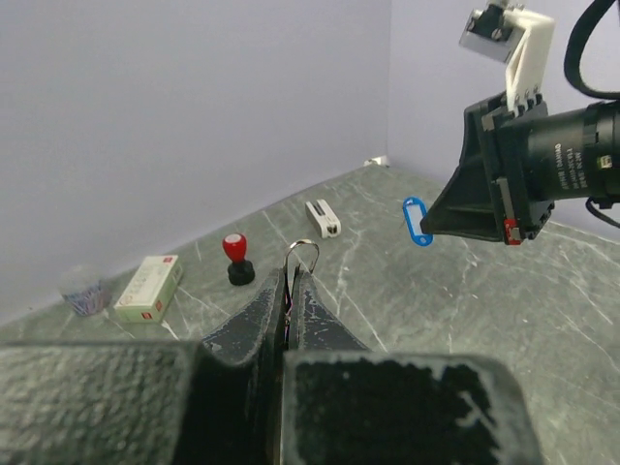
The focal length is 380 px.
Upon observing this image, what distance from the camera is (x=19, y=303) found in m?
0.578

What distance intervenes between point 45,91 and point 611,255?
83.3 centimetres

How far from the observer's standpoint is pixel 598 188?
8.82 inches

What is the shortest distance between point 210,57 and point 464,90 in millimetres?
482

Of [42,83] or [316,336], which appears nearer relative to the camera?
[316,336]

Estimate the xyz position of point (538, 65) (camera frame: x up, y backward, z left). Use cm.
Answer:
(11.2, -24.7, -15.1)

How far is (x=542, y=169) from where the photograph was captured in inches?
9.29

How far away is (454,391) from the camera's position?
3.4 cm

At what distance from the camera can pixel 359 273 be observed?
1.899 feet

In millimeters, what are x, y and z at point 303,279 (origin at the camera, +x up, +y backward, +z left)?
(-15, -130, 2)

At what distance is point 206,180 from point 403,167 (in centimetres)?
49.4

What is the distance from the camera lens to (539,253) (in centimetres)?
58.1

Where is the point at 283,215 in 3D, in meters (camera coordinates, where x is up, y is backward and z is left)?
(0.039, -0.747, 0.050)

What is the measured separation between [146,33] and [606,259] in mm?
749

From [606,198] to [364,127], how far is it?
27.52 inches

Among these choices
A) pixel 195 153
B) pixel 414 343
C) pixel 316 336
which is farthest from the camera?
pixel 195 153

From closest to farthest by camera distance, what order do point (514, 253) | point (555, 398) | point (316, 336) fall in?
point (316, 336), point (555, 398), point (514, 253)

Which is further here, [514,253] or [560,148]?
[514,253]

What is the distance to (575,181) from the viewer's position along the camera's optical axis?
0.228 metres

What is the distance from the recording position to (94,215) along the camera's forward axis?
59.7 centimetres

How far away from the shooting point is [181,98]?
606 mm

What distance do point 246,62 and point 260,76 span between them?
1.37 inches

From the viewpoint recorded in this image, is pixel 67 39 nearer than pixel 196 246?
Yes
